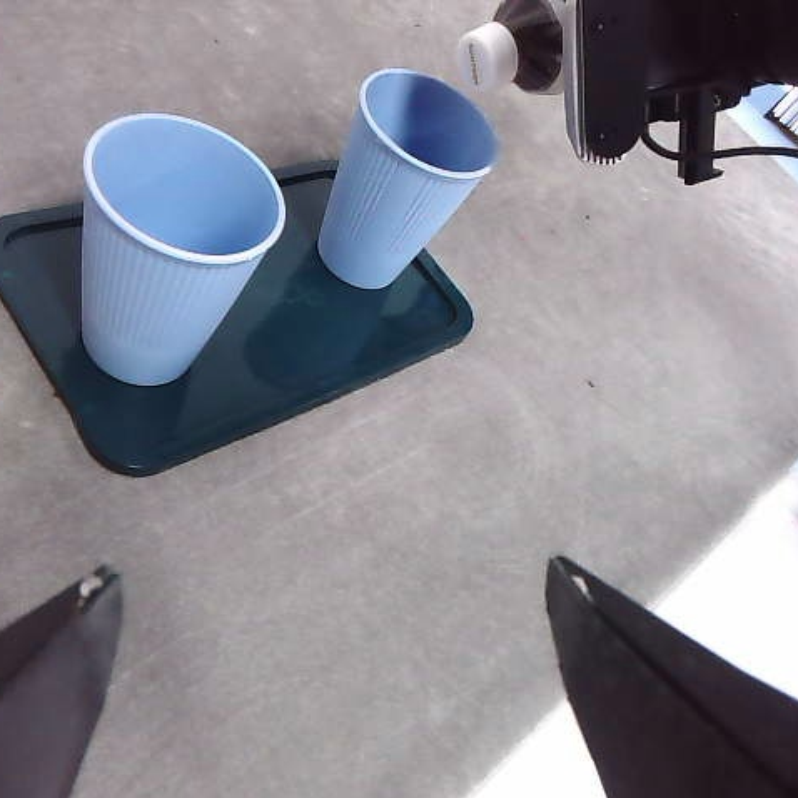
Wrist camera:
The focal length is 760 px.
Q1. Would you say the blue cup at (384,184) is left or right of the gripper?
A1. From what I can see, right.

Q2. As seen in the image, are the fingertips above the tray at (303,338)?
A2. No.

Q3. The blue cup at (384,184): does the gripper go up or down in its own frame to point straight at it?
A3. It's up in the gripper's frame.

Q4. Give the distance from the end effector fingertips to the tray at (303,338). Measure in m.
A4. 0.324 metres from the fingertips.

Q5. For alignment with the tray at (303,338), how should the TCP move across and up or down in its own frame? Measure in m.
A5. Move 0.021 metres left and 0.048 metres down.

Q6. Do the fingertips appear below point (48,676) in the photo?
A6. No.

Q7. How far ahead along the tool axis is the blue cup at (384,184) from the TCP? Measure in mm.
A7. The blue cup at (384,184): 318 millimetres.

